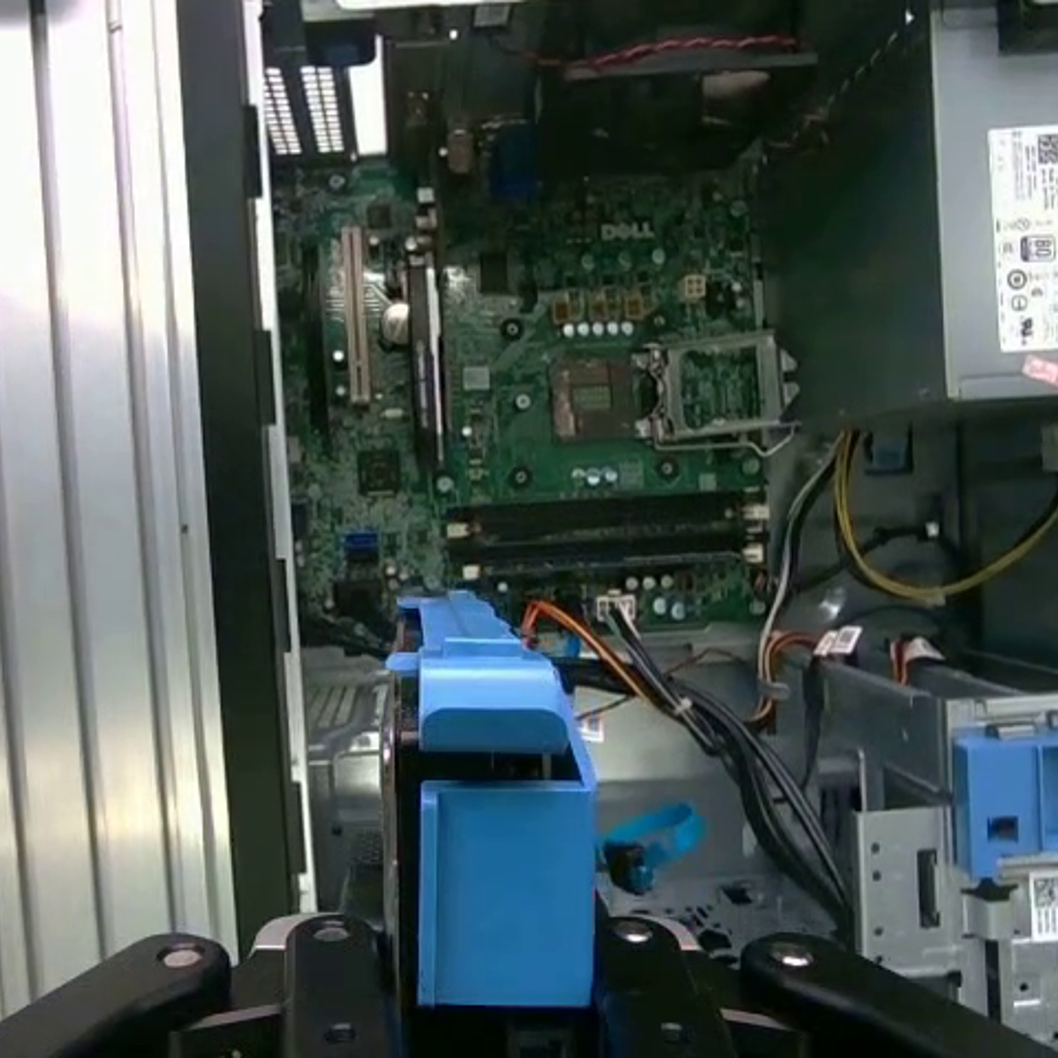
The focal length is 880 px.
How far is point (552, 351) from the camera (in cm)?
44.4
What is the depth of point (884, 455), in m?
0.455
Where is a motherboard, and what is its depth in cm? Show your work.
Location: (538, 386)
Edge pixels: (525, 599), (535, 201)
Apparent size = √((535 - 525)² + (599 - 201)²) = 398 px
Actual size ≈ 20.2 cm
Distance from the camera = focal length × actual size / apparent size = 880 × 20.2 / 398 = 44.7 cm
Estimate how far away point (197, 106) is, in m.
0.284
